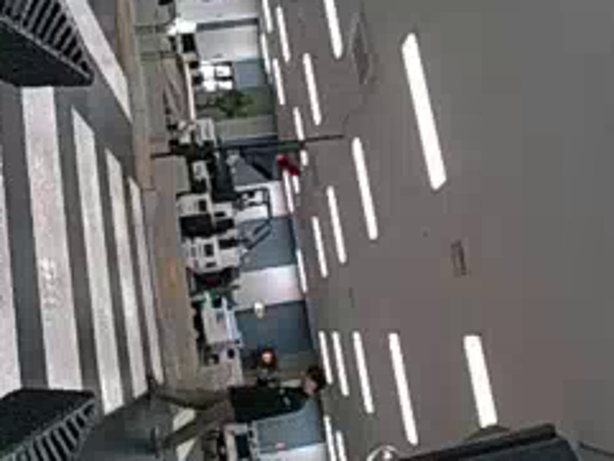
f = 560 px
How far off is the spot at pixel [171, 217] from whoever took this picture? No need to be exact.
Answer: ~7.7 m
Judging from the image, how far is the spot at pixel [171, 217] from the spot at pixel [169, 439]? No need to be exact.
Answer: ~3.1 m
Distance from the spot at pixel [375, 245] to the spot at pixel [571, 258]? No need to be exact.
Answer: ~4.0 m
depth of the spot at pixel [378, 62]
No need to be exact.
Answer: ~5.6 m
distance camera the spot at pixel [571, 258]
No need to be exact.
Answer: ~2.8 m
